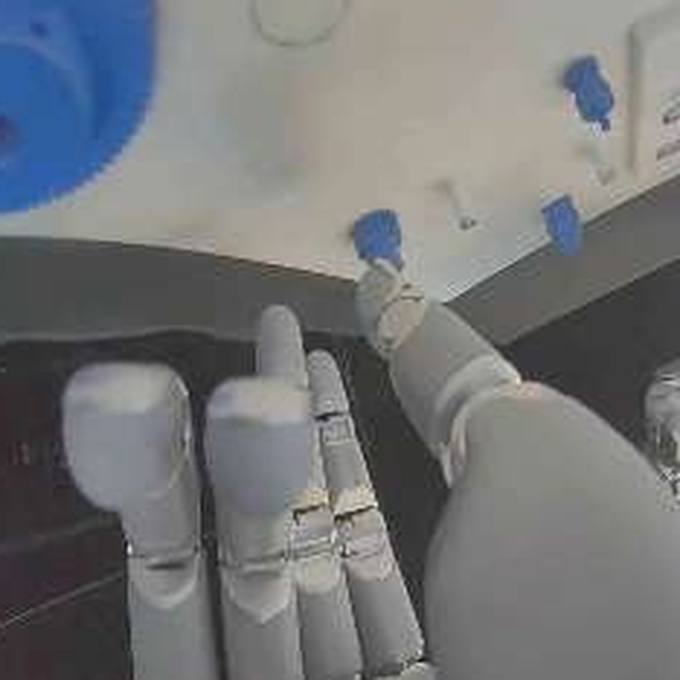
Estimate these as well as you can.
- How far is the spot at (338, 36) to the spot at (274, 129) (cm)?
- Close to 3.2 cm.
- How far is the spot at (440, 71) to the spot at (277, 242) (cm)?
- Close to 9.0 cm.
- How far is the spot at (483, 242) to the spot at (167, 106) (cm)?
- Close to 20.4 cm.
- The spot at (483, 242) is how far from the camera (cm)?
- 24.6 cm from the camera.
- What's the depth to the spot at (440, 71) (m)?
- 0.114 m or so.
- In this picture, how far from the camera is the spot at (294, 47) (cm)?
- Its depth is about 9.5 cm.
